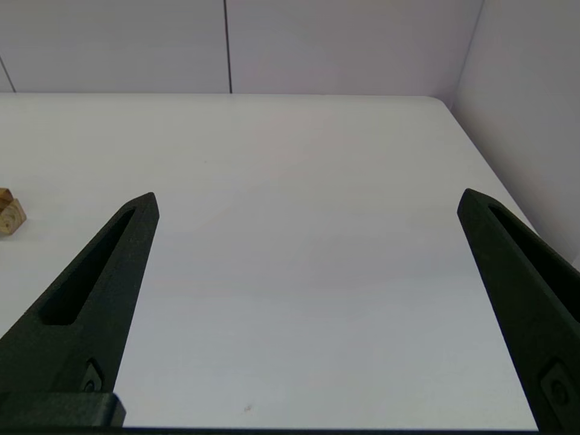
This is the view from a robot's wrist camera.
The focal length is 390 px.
the spot at pixel column 357, row 72-the spot at pixel column 337, row 325 closer to camera - The spot at pixel column 337, row 325
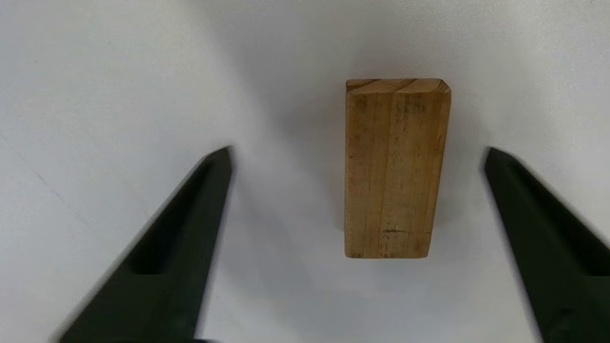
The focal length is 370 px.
the spot at pixel column 566, row 10-the spot at pixel column 1, row 341 closer to camera - The spot at pixel column 566, row 10
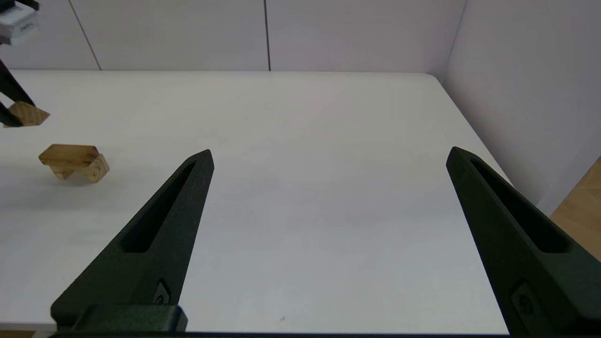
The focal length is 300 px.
the spot at pixel column 359, row 122-the spot at pixel column 585, row 66 closer to camera - The spot at pixel column 585, row 66
